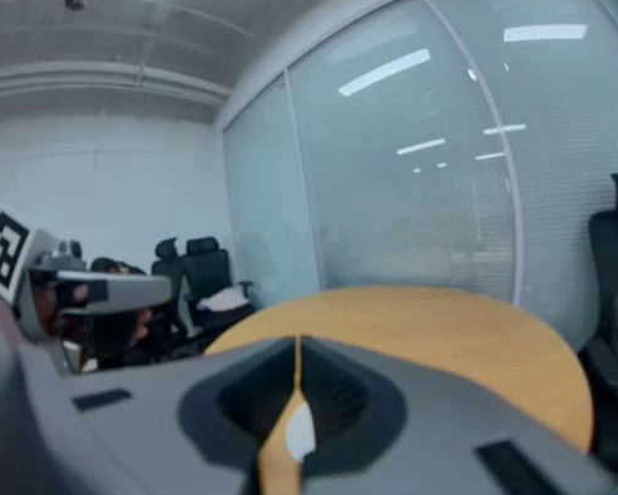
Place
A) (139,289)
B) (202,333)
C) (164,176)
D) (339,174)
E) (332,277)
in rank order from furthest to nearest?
1. (164,176)
2. (202,333)
3. (332,277)
4. (339,174)
5. (139,289)

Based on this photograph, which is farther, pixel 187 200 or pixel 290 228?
pixel 187 200

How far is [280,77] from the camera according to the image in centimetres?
118.3

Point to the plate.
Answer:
[301, 431]

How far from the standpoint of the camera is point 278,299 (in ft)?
5.188

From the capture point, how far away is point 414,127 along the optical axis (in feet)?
2.395

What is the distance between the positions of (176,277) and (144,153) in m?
1.424

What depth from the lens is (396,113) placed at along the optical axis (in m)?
0.764

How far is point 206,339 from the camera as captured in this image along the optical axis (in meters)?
1.280

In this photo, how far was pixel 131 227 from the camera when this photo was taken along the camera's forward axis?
4.355ft

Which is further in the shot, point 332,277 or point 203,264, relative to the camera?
point 203,264

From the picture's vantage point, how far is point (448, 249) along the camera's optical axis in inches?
28.88

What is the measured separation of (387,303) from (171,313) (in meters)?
1.368

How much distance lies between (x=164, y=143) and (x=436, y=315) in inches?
104.28

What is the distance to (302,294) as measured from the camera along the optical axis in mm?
1371

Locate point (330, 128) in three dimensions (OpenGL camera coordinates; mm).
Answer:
(134, 713, -1014)

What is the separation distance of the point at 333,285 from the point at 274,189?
0.854m

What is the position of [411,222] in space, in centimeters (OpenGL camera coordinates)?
(48.6, 11.6, -82.7)
